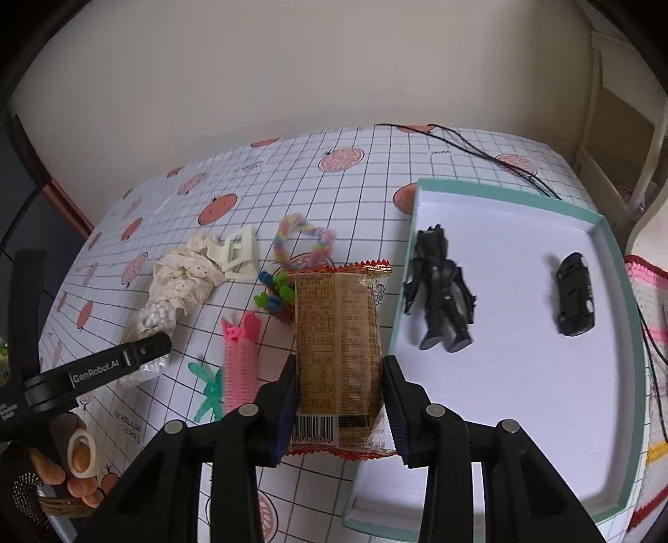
Q: Quick one: depth of the surface at column 280, row 127? A rough figure will do.
A: 17 inches
Q: Compute the depth of the surface at column 353, row 287 in camera coordinates. A rough figure will do.
A: 5 inches
Q: In this picture, how far from the camera is the surface at column 339, row 509? A rough figure will do.
A: 5 inches
Q: Work out how far the surface at column 339, row 509 is from the surface at column 280, row 127. A rough figure will do.
A: 23 inches
Q: Which is further off, the surface at column 311, row 478 or the surface at column 374, row 149?
A: the surface at column 374, row 149
Q: Depth ordering question: the surface at column 451, row 371 in front of the surface at column 205, row 358 relative to the camera?
A: yes
Q: Judging from the image, how far is the surface at column 353, row 287 from the surface at column 374, row 149? A rough figure will do.
A: 12 inches
Q: Between the surface at column 451, row 371 and the surface at column 205, row 358, what's the distance? A rough figure will do.
A: 8 inches
